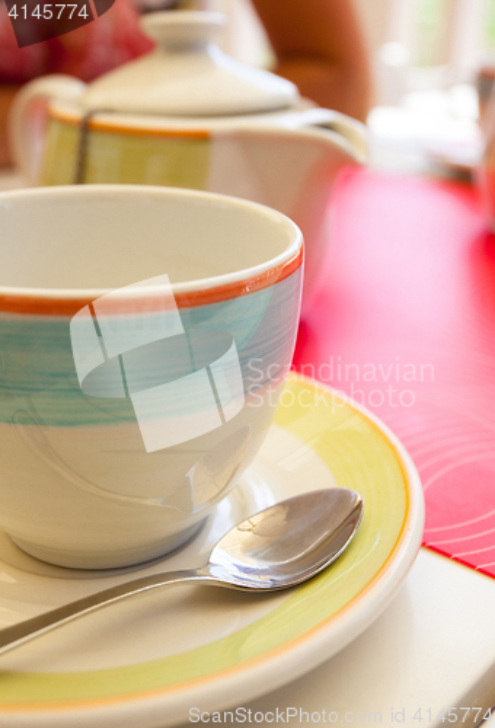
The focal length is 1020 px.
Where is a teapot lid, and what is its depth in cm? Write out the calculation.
Position in the image: (188, 74)
Edge pixels: (92, 83), (296, 89)
Apparent size = √((296 − 92)² + (89 − 83)²) = 204 px
Physical size ≈ 9.3 cm
Distance from the camera = focal length × physical size / apparent size = 1020 × 9.3 / 204 = 46.5 cm
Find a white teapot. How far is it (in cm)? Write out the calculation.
Position in the image: (188, 130)
Edge pixels: (16, 101), (363, 159)
Apparent size = √((363 − 16)² + (159 − 101)²) = 352 px
Physical size ≈ 15.2 cm
Distance from the camera = focal length × physical size / apparent size = 1020 × 15.2 / 352 = 44.0 cm
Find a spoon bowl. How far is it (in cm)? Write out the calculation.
Position in the image: (287, 540)
Edge pixels: (213, 575), (361, 505)
Apparent size = √((361 − 213)² + (575 − 505)²) = 164 px
Physical size ≈ 4.8 cm
Distance from the camera = focal length × physical size / apparent size = 1020 × 4.8 / 164 = 29.9 cm
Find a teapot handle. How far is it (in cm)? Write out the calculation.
Position in the image: (37, 120)
Edge pixels: (18, 166), (54, 74)
Apparent size = √((54 − 18)² + (166 − 74)²) = 99 px
Physical size ≈ 5.1 cm
Distance from the camera = focal length × physical size / apparent size = 1020 × 5.1 / 99 = 52.5 cm
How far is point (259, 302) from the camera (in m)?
0.28
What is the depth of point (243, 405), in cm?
28.9
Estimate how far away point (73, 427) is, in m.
0.27
